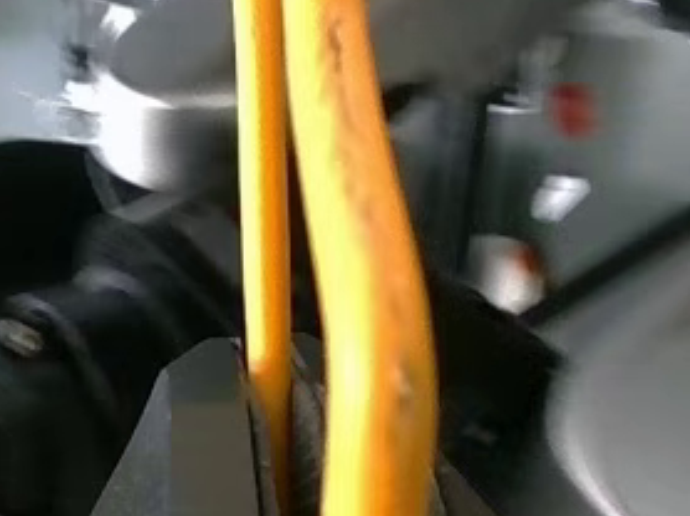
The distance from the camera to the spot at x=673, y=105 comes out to eight hundred ninety millimetres.
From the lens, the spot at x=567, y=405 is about two hundred thirty-six millimetres away.
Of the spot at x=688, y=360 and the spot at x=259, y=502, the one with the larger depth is the spot at x=688, y=360.
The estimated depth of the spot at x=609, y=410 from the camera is two hundred thirty-two millimetres.
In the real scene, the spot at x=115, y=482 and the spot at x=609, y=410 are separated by one hundred seventy-seven millimetres, point to point.
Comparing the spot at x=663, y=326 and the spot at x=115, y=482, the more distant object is the spot at x=663, y=326.
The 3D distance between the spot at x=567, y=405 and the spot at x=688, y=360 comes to twenty-eight millimetres.
